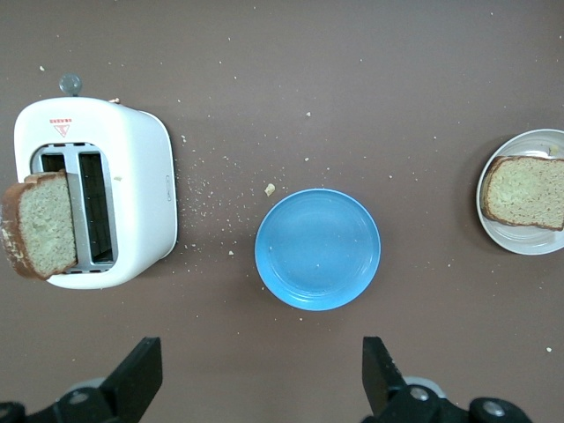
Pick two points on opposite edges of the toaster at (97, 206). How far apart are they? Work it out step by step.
Real span ≈ 21.5 cm
Edge pixels: (89, 98), (104, 287)
Span in pixels = √((104 - 89)² + (287 - 98)²) = 190 px
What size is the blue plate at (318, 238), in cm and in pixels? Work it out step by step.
Real span ≈ 19.8 cm
Edge pixels: (255, 249), (380, 249)
Span in pixels = 380 - 255 = 125 px
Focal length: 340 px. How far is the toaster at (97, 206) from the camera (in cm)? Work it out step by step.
Depth = focal length · real span / span in pixels = 340 · 21.5 / 190 = 38.5 cm
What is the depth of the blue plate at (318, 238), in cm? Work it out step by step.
Depth = focal length · real span / span in pixels = 340 · 19.8 / 125 = 53.9 cm
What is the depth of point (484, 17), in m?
0.51
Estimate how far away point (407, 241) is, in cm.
56.2
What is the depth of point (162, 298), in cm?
57.0
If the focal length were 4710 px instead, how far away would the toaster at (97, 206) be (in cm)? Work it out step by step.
Depth = focal length · real span / span in pixels = 4710 · 21.5 / 190 = 533.0 cm
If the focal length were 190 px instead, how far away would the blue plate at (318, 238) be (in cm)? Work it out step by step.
Depth = focal length · real span / span in pixels = 190 · 19.8 / 125 = 30.1 cm
